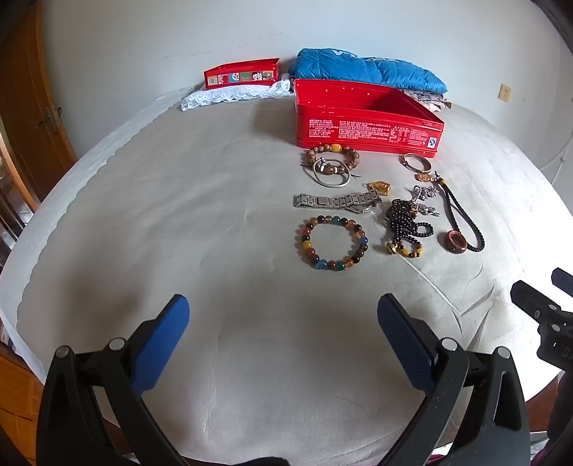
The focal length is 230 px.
Determine whether the red tin at pixel (368,133) or the bed at pixel (171,213) is closer to the camera.
Answer:
the bed
What's the depth of the watch at pixel (338,202) in this frame?
Answer:
247 millimeters
farther from camera: the spot at pixel (294,187) than the spot at pixel (220,120)?
Answer:
no
Guess how far the spot at pixel (336,114) is from the lens.
Answer:
288 millimeters
